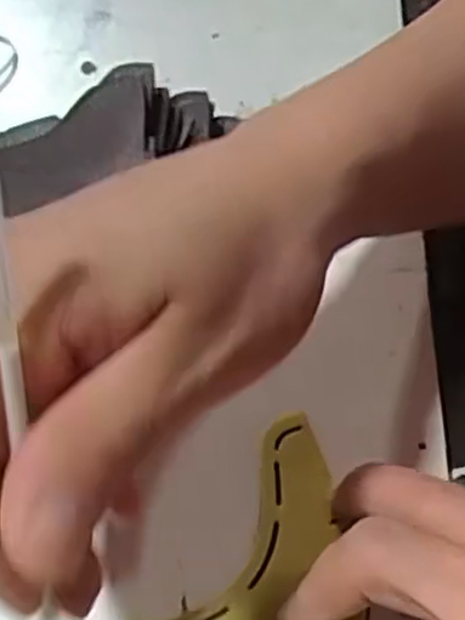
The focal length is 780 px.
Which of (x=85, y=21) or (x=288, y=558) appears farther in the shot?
(x=85, y=21)

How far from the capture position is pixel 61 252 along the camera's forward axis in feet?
0.529

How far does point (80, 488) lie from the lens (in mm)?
150

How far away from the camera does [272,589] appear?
0.230 meters

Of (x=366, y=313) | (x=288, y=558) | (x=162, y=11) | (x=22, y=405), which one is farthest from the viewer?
(x=162, y=11)

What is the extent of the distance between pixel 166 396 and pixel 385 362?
14.4cm

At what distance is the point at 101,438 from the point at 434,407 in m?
0.153

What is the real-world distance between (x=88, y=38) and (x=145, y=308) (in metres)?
0.287

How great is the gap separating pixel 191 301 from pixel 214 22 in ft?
0.918

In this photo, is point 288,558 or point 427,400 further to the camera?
point 427,400

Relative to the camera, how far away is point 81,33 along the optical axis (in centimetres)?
41.6

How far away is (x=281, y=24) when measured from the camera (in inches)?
16.02

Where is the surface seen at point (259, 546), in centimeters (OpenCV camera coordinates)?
(0.8, 7.6, 24.0)

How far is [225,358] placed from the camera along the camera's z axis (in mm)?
167

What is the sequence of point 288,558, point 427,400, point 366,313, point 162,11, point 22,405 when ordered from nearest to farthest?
point 22,405, point 288,558, point 427,400, point 366,313, point 162,11

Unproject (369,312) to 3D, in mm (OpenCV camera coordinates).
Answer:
(53, 1, 302)

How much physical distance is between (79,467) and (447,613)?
9.0cm

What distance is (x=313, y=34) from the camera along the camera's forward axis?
40.5cm

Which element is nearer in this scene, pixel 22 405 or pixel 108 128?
pixel 22 405

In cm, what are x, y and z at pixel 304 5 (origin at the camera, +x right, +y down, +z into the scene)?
(3.7, -15.0, 41.5)

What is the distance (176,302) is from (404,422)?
0.440ft

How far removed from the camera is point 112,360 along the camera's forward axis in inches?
6.34

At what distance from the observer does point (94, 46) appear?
0.408m
